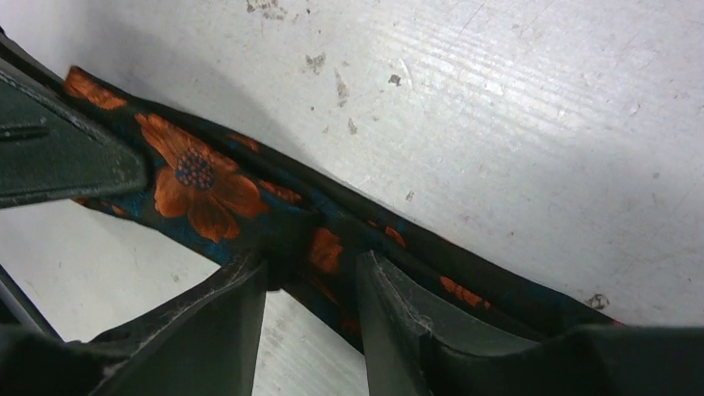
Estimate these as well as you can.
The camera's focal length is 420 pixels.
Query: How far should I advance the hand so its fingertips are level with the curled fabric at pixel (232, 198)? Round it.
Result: 0.02 meters
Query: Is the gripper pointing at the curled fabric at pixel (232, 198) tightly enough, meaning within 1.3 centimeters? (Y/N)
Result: N
